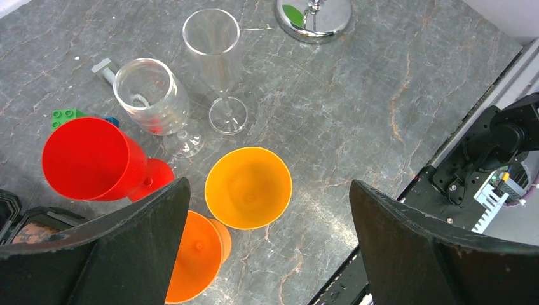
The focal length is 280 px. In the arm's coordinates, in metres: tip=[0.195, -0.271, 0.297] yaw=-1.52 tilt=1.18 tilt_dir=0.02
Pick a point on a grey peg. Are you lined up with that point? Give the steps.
Grey peg: pixel (105, 70)
Going straight down, the gripper lands at: (263, 212)
Gap right in the picture ~ -0.251 m
Gap up in the picture ~ 0.233 m
Picture right, in the arm's axes = (cos(yaw), sin(yaw)) = (cos(-1.52), sin(-1.52)) = (0.051, -0.999)
Picture up, in the arm's axes = (-sin(yaw), cos(yaw)) = (0.999, 0.051)
Move = gap right * picture right + gap up * picture up = -0.251 * (0.051, -0.999) + 0.233 * (0.999, 0.051) = (0.220, 0.263) m
Target = tip + move = (0.195, -0.271) + (0.220, 0.263) = (0.415, -0.008) m
Length of the move = sqrt(0.220**2 + 0.263**2) = 0.343 m
Lined up (within 0.02 m)? 0.343 >= 0.02, so no
